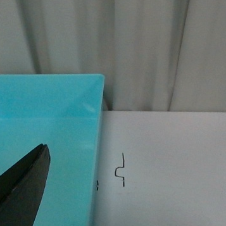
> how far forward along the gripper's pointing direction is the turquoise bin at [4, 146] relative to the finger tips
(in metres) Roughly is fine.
0.27
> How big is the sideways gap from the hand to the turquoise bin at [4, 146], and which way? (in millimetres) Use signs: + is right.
-229
